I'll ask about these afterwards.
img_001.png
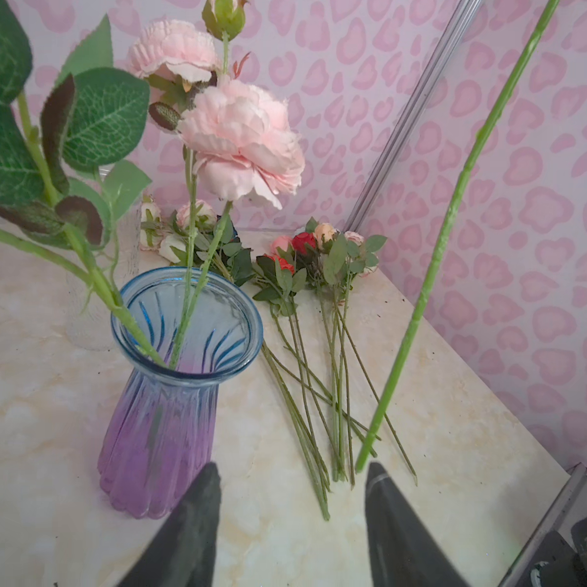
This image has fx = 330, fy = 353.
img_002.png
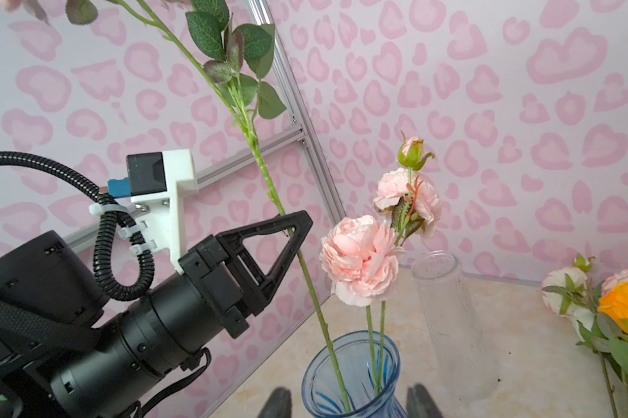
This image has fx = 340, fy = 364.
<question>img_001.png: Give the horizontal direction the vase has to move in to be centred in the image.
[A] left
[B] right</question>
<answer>B</answer>
